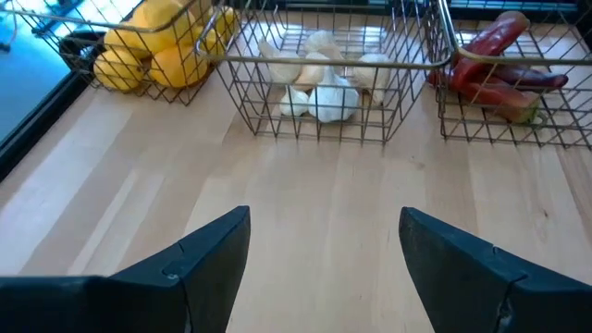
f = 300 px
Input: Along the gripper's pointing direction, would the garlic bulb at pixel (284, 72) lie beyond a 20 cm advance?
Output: Yes.
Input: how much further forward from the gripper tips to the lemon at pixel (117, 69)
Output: 31.9 cm.
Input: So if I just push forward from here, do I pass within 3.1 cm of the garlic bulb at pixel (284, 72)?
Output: No.
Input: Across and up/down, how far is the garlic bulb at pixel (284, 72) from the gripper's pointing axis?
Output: Left: 2.9 cm and up: 4.1 cm.
